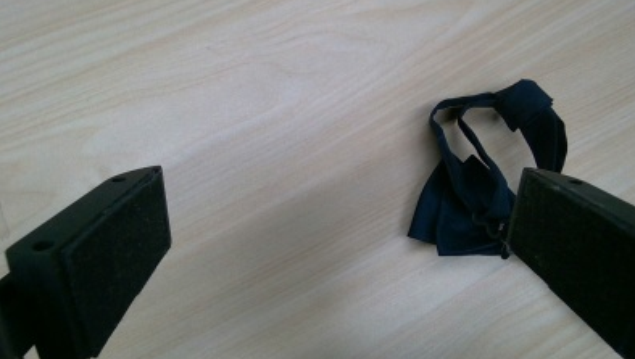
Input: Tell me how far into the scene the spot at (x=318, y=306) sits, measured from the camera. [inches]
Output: Around 6.3 inches.
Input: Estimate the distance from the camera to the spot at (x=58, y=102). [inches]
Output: I'd estimate 6.7 inches.
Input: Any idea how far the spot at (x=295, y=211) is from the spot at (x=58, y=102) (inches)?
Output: Around 5.1 inches.
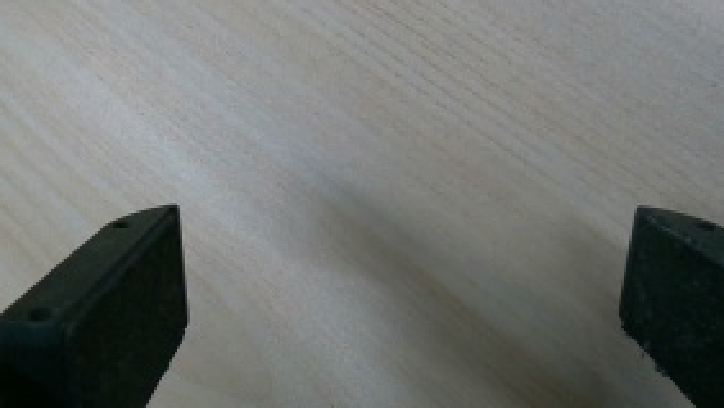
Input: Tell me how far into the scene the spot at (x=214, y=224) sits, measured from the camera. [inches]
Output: Around 5.4 inches.
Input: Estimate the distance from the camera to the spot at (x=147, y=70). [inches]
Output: I'd estimate 5.4 inches.
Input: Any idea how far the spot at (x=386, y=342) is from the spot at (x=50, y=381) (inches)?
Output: Around 3.2 inches.
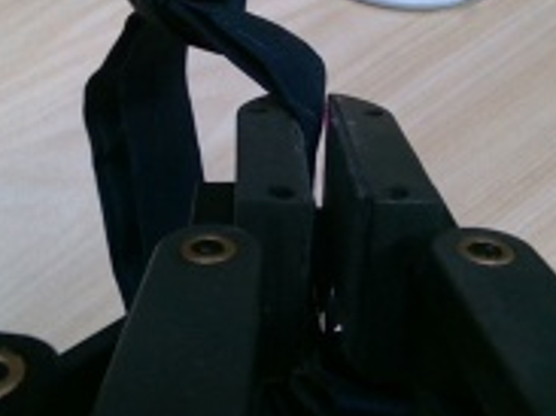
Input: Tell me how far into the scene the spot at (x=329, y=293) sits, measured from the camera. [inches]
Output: Around 3.8 inches.
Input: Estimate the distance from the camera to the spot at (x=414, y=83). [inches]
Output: I'd estimate 10.3 inches.
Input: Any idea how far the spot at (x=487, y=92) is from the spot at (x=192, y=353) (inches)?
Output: Around 9.1 inches.
